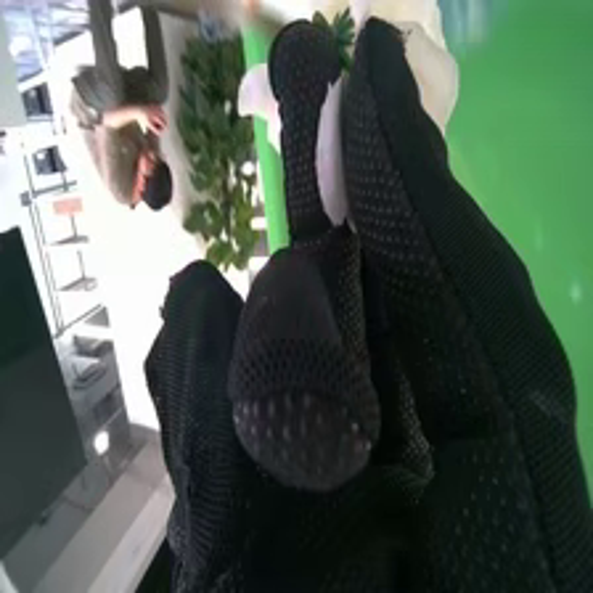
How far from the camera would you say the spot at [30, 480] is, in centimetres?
around 65.0 cm

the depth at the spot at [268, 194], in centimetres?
around 131.6 cm

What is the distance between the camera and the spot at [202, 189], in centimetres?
around 279.1 cm

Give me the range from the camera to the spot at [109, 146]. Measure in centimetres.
around 183.4 cm

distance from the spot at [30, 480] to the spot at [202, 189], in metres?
around 2.301 m

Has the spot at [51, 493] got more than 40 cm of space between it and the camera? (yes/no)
yes

